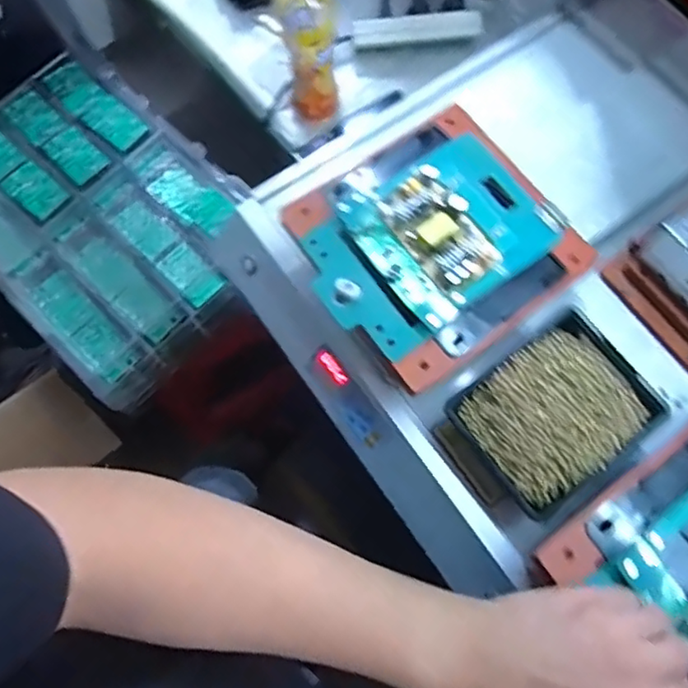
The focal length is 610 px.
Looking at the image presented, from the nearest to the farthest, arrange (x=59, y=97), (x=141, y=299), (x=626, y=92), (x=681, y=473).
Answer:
1. (x=681, y=473)
2. (x=626, y=92)
3. (x=141, y=299)
4. (x=59, y=97)

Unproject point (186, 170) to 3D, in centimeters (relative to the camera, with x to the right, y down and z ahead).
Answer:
(-25.5, -28.0, 98.3)

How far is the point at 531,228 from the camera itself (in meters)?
0.515

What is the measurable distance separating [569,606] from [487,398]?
17.3cm

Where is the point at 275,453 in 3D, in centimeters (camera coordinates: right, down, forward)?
(-15.5, 24.9, 139.4)

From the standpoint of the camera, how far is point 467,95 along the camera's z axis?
24.67 inches

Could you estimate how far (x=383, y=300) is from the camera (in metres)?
0.497

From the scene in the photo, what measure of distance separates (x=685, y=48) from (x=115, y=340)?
806 millimetres

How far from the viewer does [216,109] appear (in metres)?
1.157

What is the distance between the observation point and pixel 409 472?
1.758 ft

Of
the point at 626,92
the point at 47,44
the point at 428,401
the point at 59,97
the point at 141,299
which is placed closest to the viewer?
the point at 428,401

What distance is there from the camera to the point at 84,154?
3.194 feet

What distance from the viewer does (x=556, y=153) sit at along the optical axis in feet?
1.949

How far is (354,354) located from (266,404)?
2.757 ft

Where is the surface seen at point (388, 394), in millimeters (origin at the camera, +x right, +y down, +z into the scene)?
(40, 45, 549)

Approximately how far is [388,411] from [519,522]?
145mm

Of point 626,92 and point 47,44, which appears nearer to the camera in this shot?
point 626,92

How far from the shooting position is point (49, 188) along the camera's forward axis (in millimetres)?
956

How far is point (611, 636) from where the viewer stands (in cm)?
36.2

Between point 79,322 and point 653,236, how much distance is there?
2.530ft

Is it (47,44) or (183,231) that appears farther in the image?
(47,44)

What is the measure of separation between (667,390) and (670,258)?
4.64 inches

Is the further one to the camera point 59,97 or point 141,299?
point 59,97
